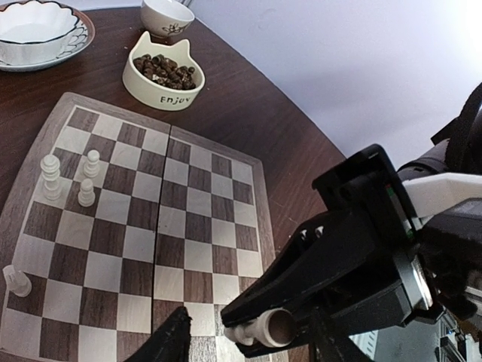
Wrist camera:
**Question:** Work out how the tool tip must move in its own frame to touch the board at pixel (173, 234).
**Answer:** Left: 73mm; down: 48mm; forward: 129mm

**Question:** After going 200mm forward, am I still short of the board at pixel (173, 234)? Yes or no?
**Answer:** No

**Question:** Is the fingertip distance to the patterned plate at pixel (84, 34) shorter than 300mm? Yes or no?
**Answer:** No

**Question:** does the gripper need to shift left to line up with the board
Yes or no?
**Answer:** Yes

